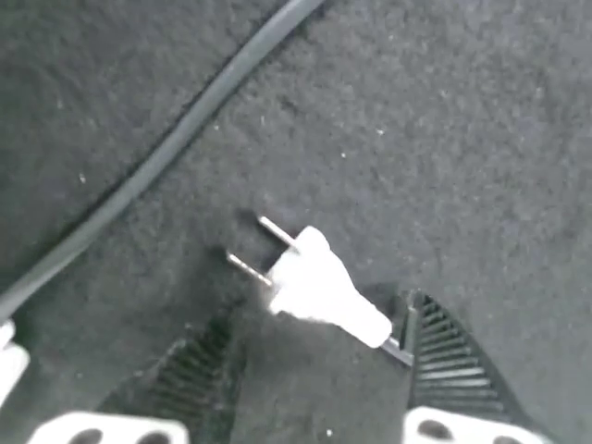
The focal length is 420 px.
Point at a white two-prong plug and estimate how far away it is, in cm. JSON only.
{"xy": [314, 282], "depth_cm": 11.8}
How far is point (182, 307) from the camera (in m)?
0.120
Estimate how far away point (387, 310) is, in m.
0.134
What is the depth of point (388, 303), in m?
0.133
